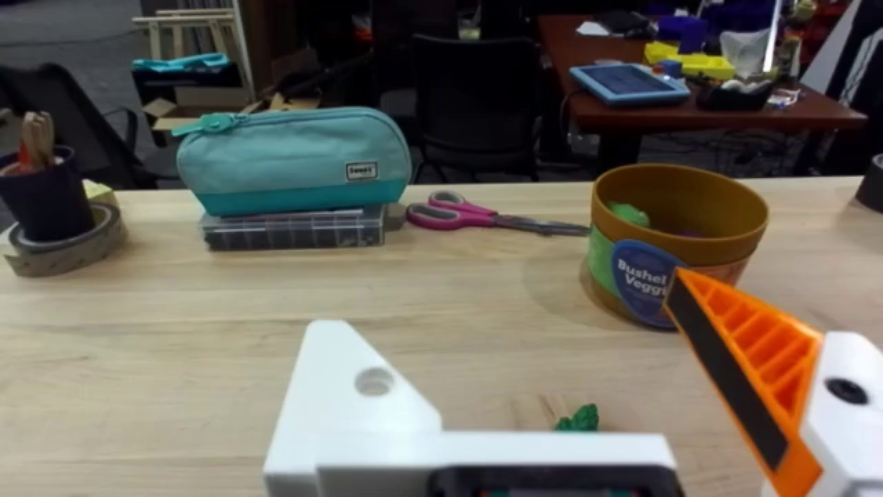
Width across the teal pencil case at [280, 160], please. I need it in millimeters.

Approximately 105 mm.

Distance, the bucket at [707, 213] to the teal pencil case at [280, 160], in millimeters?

Approximately 426 mm.

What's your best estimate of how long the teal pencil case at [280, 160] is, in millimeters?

Approximately 244 mm.

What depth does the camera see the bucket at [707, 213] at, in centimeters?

Approximately 47.4 cm.

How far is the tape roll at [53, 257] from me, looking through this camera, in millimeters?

Approximately 503 mm.

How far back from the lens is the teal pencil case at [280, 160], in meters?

Approximately 0.526 m.

